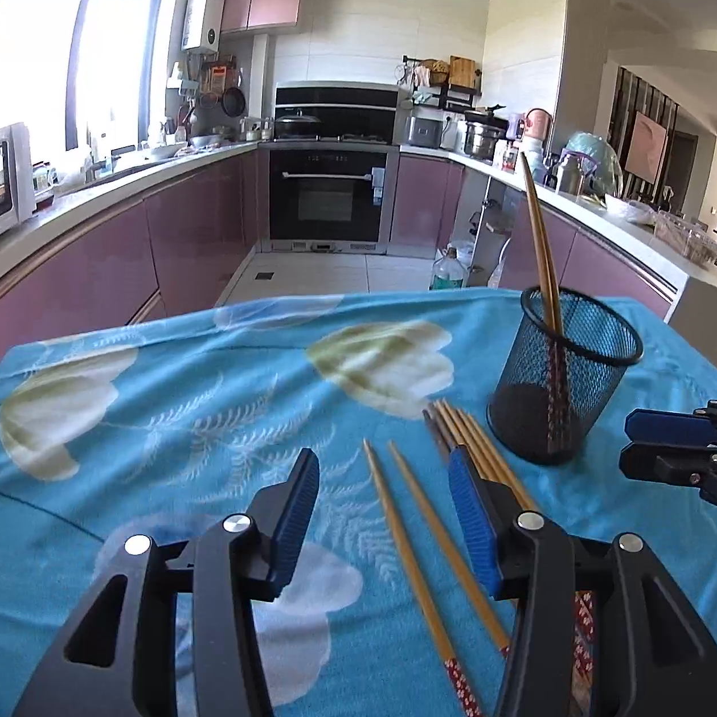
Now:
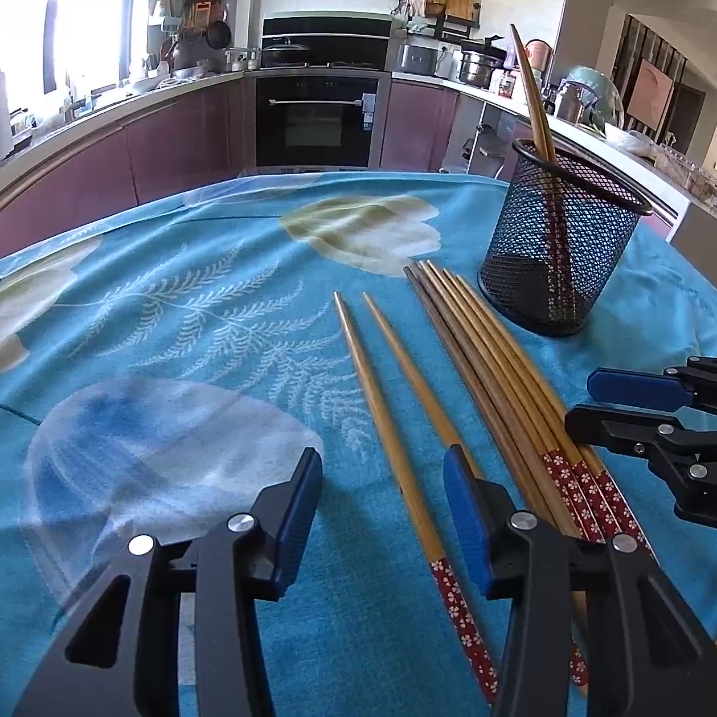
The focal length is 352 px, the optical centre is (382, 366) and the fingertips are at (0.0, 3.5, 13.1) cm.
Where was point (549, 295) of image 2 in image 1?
[548, 432]
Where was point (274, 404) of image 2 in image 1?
[320, 544]
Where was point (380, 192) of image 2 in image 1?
[397, 317]
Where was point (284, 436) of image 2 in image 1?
[329, 570]
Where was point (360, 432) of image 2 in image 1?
[390, 566]
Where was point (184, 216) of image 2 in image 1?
[216, 340]
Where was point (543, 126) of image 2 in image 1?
[547, 260]
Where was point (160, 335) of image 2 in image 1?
[212, 473]
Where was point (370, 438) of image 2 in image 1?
[398, 571]
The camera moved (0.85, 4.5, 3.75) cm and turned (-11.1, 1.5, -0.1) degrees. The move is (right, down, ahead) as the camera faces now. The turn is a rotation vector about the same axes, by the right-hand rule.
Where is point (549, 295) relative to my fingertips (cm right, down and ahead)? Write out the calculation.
Same point in image 1: (548, 432)
Lens distortion: too large to triangulate
Estimated depth ~ 18.3 cm
Right of the camera ~ 9.6 cm
Down from the camera ~ -4.1 cm
Offset = (right, down, depth) - fingertips = (9.6, -4.1, 18.3) - (0.0, 3.5, 13.1) = (9.6, -7.6, 5.2) cm
Between the fingers? no
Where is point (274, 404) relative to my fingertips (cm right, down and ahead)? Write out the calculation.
Same point in image 1: (320, 544)
Lens distortion: too large to triangulate
Estimated depth ~ 14.5 cm
Right of the camera ~ -4.6 cm
Down from the camera ~ 1.6 cm
Offset = (right, down, depth) - fingertips = (-4.6, 1.6, 14.5) - (0.0, 3.5, 13.1) = (-4.6, -1.9, 1.4) cm
Between the fingers? no
